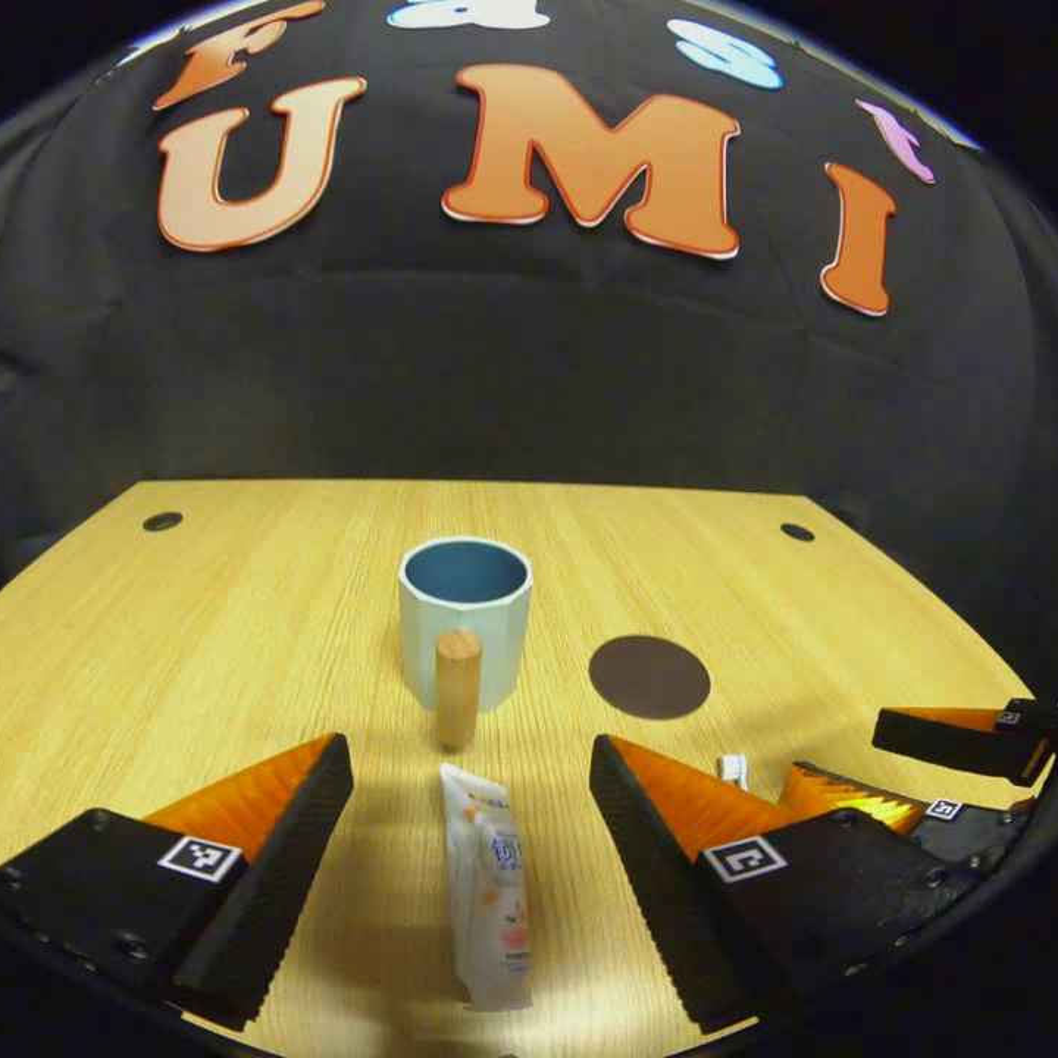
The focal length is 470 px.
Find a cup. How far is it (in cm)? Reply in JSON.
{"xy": [466, 578], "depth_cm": 32.0}
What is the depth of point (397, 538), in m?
0.51
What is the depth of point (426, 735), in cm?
26.9
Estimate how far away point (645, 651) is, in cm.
34.4
